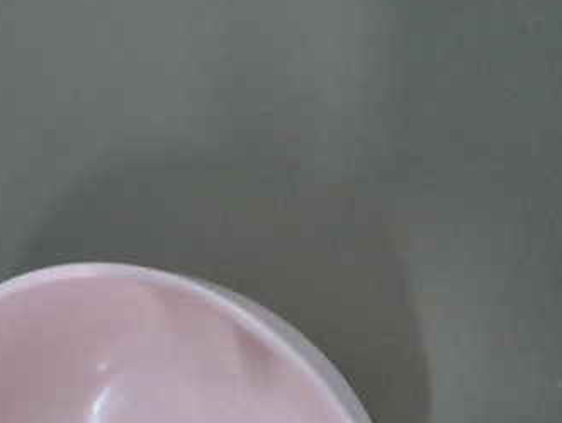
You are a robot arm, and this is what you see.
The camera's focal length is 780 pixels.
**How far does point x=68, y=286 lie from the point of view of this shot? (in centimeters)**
18.3cm

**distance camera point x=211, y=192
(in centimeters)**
22.6cm

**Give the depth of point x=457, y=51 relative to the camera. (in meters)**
0.200m

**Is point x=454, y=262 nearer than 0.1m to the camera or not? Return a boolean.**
false

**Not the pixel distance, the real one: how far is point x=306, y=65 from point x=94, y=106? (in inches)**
2.7in

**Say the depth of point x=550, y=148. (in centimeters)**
19.3cm

